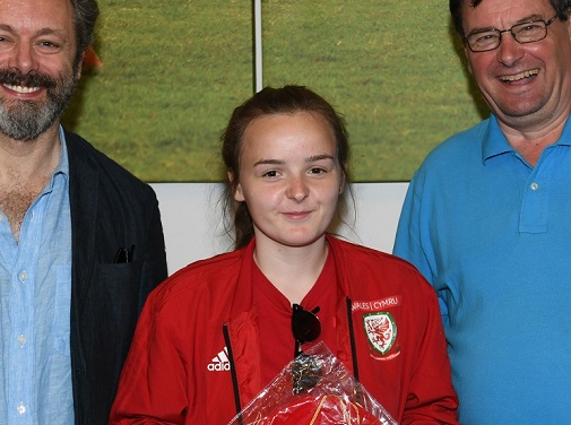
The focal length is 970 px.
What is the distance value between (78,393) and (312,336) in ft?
1.82

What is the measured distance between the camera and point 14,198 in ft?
7.26

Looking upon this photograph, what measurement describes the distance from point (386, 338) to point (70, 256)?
74 cm

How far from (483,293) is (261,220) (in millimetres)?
584

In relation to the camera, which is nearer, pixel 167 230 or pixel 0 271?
pixel 0 271

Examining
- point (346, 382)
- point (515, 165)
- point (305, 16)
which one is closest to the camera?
point (346, 382)

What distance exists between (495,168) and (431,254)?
283 mm

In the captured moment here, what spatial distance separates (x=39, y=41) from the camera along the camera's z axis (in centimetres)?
224

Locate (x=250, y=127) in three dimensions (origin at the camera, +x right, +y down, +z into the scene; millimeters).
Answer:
(-75, -182, 2117)

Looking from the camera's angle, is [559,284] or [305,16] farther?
[305,16]

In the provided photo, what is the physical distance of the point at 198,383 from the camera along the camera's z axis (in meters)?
2.02

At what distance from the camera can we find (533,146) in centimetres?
241

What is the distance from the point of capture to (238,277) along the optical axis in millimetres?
2098

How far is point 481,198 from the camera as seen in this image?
7.81 ft

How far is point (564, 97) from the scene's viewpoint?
2.37 meters

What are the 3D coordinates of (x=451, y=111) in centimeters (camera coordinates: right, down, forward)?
(51, -31, 302)

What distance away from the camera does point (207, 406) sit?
200 centimetres

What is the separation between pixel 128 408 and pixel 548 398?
37.0 inches

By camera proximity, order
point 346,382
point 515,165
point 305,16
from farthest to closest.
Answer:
point 305,16 → point 515,165 → point 346,382

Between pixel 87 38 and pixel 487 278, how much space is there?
112cm

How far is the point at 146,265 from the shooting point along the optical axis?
7.80 feet

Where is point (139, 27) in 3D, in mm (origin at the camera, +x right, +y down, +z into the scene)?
(-452, -571, 3097)
